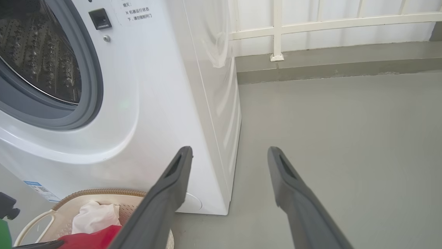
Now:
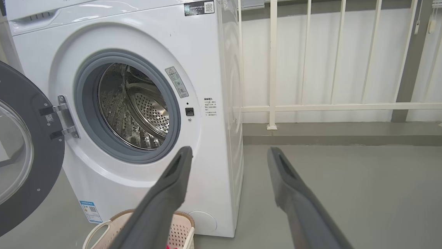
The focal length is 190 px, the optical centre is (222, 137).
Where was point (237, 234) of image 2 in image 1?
[232, 209]
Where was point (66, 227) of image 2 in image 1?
[28, 207]
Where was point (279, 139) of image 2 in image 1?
[287, 73]
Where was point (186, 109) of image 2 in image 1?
[93, 14]
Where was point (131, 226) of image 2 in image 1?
on the gripper
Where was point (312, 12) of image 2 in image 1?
out of view
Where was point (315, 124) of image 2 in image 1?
[333, 49]
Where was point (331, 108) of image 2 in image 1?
[358, 23]
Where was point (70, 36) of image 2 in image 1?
out of view
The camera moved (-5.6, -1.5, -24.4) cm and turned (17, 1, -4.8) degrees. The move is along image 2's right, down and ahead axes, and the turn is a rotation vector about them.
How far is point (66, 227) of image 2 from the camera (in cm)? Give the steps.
Match in image 1: (28, 207)
Lens distortion: too large to triangulate
Estimated depth ≈ 77.0 cm
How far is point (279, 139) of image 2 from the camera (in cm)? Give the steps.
Match in image 1: (287, 73)
Lens distortion: small
Corrected for the turn = (287, 73) rotated by (-17, -1, 4.8) degrees = (283, 137)
Disparity in x = 283 − 279 = 4 px, too small to triangulate
Estimated depth ≈ 129.6 cm
